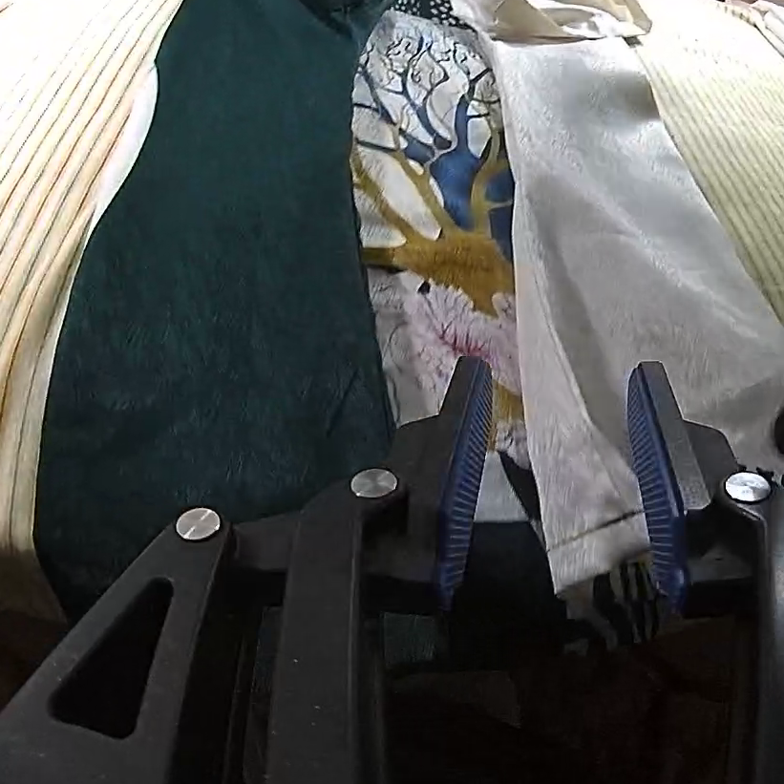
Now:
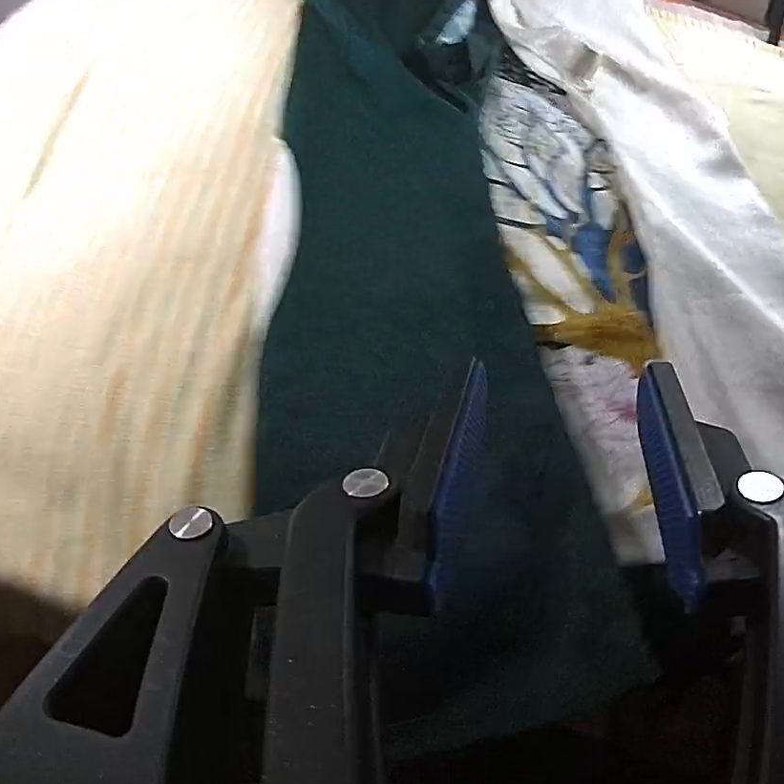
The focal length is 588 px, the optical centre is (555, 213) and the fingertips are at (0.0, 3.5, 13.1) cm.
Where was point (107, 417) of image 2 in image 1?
out of view
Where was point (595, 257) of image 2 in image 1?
[458, 183]
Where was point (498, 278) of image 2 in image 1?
[341, 198]
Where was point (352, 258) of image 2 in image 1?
[197, 174]
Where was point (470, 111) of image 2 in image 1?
[354, 39]
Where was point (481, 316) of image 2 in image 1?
[313, 234]
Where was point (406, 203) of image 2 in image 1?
[262, 124]
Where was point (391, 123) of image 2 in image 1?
[270, 50]
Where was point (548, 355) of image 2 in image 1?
[380, 279]
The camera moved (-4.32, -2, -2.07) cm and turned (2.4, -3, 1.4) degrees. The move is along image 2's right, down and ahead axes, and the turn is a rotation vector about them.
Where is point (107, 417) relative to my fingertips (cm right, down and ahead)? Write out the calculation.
In image 1: out of view, so can't triangulate
Depth by eye: about 13.3 cm
Right of the camera: about -13.7 cm
Down from the camera: about 6.3 cm
From the fingertips = (right, down, depth) - fingertips = (-13.7, 6.3, 13.3) - (0.0, 3.5, 13.1) = (-13.7, 2.8, 0.2) cm
Between the fingers? no
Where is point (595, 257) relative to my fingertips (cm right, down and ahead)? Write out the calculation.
In image 1: (458, 183)
Lens distortion: small
Corrected for the turn = (458, 183) rotated by (-2.4, 3, -1.4) degrees = (489, 210)
Shift in x = 489 - 595 = -106 px
Pixels from centre = 489 - 555 = -66 px
Depth = (focal length * move right - pixels from centre * move ahead) / shift = (588 * (-4.32) - (-66) * (-2.07)) / (-106) = (-2540.16 - 136.62) / (-106) = -2676.78 / (-106) = 25.3 cm
Right of the camera = (x - centre x) * depth / focal length = (595 - 555) * 25.3 / 588 = 1.7 cm
Down from the camera = (y - centre y) * depth / focal length = (257 - 213) * 25.3 / 588 = 1.9 cm
From the fingertips = (right, down, depth) - fingertips = (1.7, 1.9, 25.3) - (0.0, 3.5, 13.1) = (1.7, -1.6, 12.2) cm
Between the fingers? no
